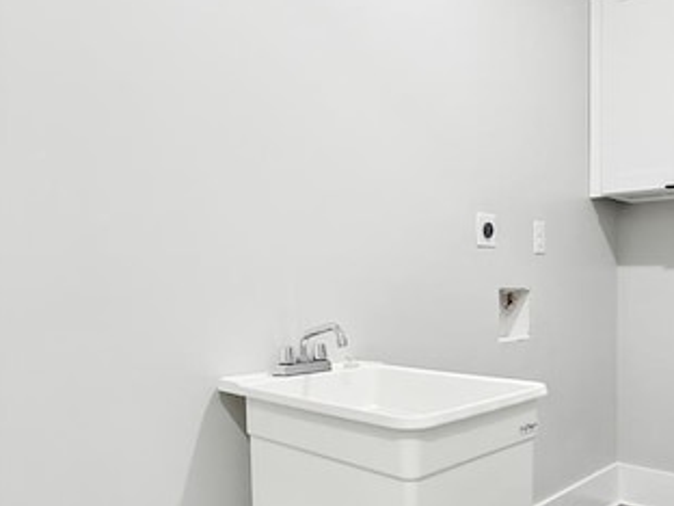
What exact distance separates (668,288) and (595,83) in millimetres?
993

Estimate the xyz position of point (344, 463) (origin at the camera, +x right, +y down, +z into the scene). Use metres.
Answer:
(0.02, 0.39, 1.09)

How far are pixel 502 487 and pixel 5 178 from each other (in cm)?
106

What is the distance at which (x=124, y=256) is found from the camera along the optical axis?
1.26m

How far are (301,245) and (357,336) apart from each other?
1.01ft

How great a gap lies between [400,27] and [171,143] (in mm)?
864

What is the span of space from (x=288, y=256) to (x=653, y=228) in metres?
2.02

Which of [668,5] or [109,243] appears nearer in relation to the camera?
[109,243]

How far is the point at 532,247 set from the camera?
91.4 inches

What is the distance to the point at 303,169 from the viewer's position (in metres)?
1.58

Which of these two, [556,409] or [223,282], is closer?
[223,282]

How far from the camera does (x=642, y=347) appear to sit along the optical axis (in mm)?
2734

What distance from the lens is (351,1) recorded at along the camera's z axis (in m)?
1.71

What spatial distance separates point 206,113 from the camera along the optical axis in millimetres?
1407

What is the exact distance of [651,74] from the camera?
2501 mm

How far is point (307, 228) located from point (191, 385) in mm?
490

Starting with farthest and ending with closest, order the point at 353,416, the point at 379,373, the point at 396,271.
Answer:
the point at 396,271
the point at 379,373
the point at 353,416

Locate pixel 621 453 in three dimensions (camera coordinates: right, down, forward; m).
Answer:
(1.37, 0.96, 2.75)

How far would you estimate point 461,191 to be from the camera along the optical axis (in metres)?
2.03

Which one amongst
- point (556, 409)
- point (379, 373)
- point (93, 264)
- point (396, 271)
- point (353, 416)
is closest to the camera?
point (353, 416)

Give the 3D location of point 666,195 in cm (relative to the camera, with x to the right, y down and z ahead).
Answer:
(147, -25, 260)

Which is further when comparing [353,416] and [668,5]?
[668,5]

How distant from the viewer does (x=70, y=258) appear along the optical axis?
1.19 m
